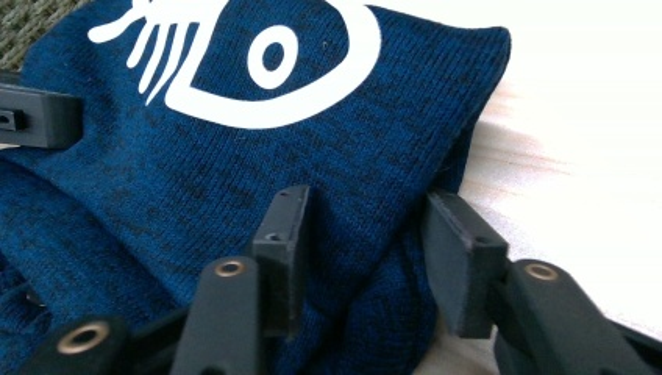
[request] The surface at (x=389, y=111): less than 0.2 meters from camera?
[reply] Yes
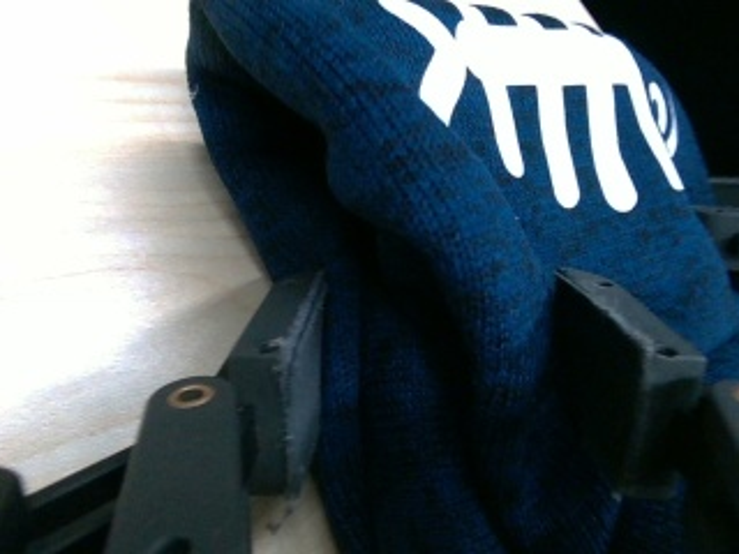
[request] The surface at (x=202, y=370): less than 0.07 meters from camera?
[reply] No
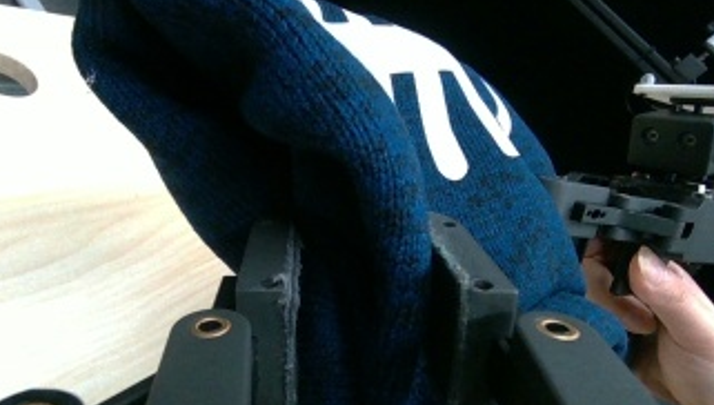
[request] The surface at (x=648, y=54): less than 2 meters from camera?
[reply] Yes
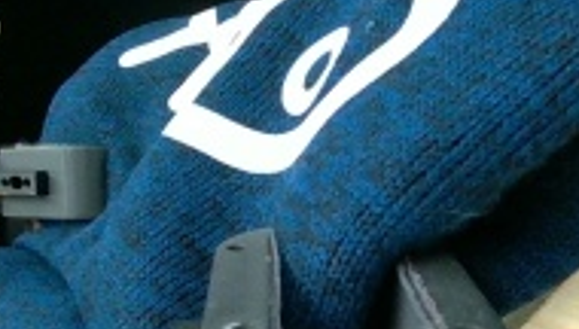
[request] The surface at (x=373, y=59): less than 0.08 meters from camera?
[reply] No
